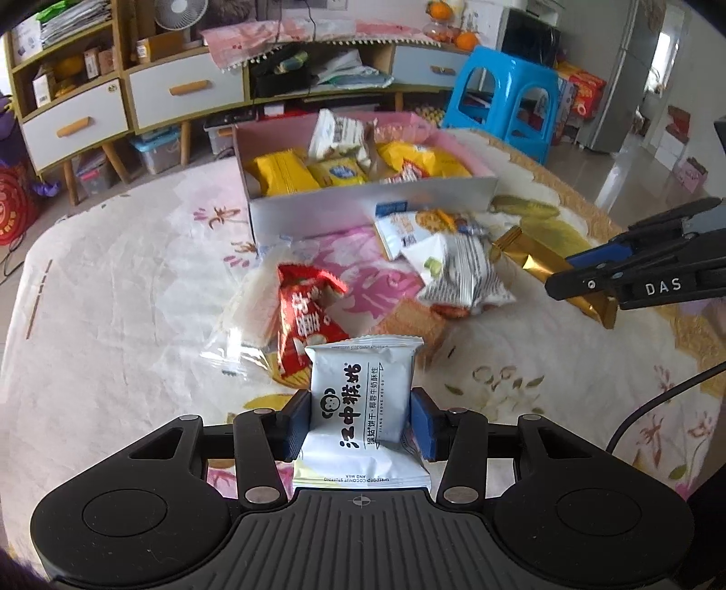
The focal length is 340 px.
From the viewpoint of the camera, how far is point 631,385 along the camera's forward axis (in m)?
0.216

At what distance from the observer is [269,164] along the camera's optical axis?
0.291 m

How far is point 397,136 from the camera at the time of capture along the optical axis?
0.363 meters

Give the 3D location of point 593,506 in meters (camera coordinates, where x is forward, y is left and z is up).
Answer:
(0.047, -0.045, -0.038)

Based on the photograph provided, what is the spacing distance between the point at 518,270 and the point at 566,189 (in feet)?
0.865

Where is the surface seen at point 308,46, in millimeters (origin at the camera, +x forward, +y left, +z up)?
(872, 186, 907)

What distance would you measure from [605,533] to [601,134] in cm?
230.6

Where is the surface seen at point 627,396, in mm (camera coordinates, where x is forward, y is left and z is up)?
(209, -216, -67)

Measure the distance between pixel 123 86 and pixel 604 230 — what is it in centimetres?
121.4

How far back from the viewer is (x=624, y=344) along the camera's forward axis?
9.53 inches

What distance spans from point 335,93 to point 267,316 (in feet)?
3.678

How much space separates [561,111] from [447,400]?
1.877 m

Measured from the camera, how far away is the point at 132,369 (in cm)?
20.0

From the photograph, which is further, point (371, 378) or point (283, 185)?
point (283, 185)

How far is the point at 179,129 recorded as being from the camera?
897 mm

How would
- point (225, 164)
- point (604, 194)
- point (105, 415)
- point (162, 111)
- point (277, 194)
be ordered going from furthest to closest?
point (604, 194) → point (162, 111) → point (225, 164) → point (277, 194) → point (105, 415)

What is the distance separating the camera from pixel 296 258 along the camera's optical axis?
0.259 meters

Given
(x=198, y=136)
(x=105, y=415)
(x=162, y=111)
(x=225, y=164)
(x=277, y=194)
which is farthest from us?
(x=198, y=136)

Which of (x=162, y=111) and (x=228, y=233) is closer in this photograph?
(x=228, y=233)

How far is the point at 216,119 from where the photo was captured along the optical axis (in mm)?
925

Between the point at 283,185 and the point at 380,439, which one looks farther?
the point at 283,185

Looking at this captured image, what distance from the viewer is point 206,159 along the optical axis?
100.9 centimetres

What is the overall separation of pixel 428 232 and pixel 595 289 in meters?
0.151
